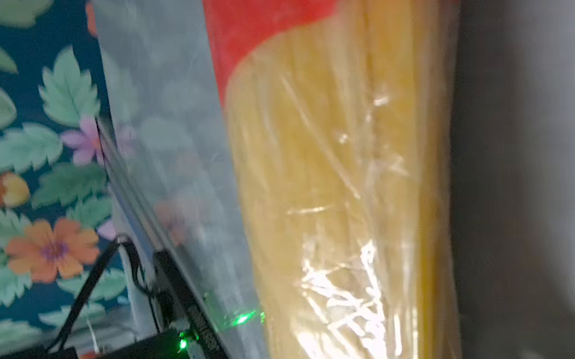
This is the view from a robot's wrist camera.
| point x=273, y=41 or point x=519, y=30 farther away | point x=273, y=41 |
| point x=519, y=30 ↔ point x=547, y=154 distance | 23 millimeters |
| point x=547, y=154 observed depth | 67 millimeters |
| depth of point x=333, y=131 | 85 millimeters |
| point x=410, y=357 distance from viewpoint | 71 millimeters |
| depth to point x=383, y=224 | 75 millimeters |
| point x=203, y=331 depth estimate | 315 millimeters |
